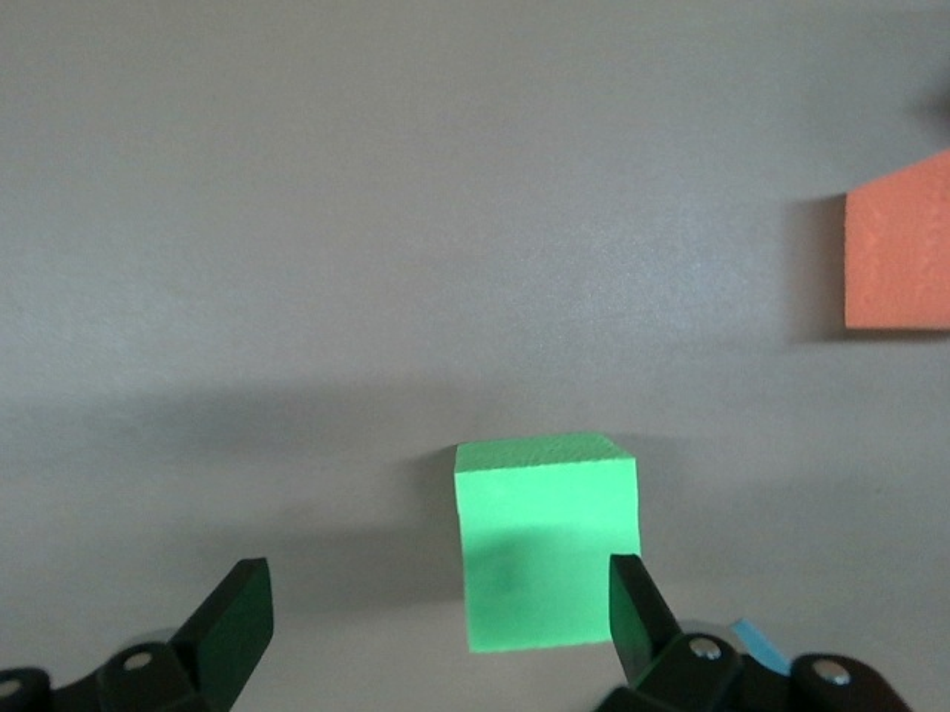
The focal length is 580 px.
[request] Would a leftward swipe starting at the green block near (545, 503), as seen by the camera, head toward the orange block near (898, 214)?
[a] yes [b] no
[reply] [b] no
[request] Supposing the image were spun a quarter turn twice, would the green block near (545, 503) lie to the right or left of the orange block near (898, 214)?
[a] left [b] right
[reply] [b] right
